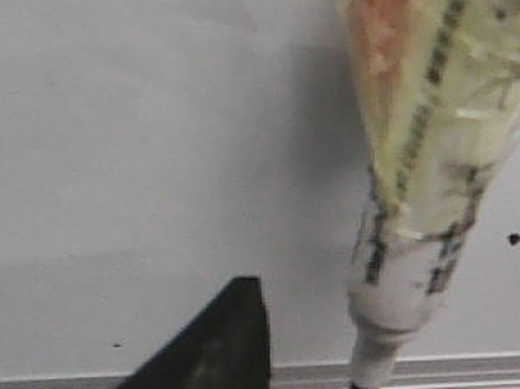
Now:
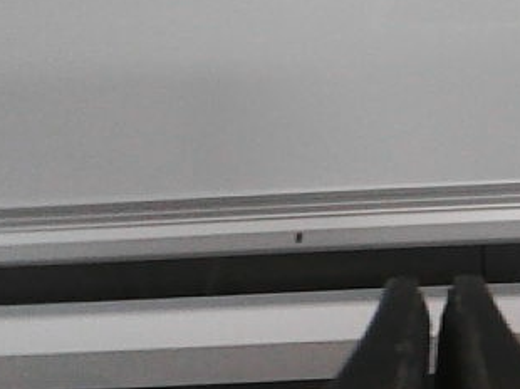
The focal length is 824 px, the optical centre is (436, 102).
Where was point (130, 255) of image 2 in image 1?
out of view
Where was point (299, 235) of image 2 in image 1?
out of view
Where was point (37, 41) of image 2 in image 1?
out of view
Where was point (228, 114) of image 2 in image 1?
out of view
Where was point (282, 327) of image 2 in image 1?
out of view
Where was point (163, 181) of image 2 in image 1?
out of view
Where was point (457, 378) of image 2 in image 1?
on the gripper
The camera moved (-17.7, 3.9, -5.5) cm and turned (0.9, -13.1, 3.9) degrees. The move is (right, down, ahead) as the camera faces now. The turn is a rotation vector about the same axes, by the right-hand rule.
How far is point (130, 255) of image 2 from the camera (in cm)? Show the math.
Match in image 1: out of view, so can't triangulate
Depth ≈ 23.5 cm
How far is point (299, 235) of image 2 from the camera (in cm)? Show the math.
Match in image 1: out of view, so can't triangulate
Depth ≈ 23.3 cm
